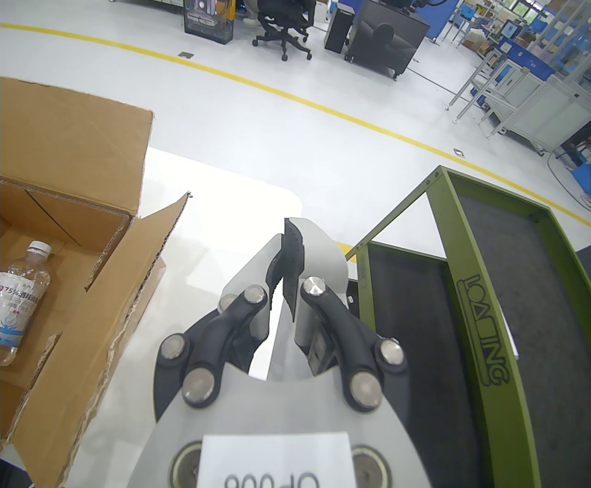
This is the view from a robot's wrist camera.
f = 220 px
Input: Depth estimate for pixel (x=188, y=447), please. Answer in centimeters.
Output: 4.6cm.
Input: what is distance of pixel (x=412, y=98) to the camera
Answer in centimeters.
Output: 273.2cm.
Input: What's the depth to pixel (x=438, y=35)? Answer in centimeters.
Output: 414.2cm.
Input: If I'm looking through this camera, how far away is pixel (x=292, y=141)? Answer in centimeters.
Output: 167.1cm.
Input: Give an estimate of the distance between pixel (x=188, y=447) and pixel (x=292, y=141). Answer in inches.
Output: 70.5in.
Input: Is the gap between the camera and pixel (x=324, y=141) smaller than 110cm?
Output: No.
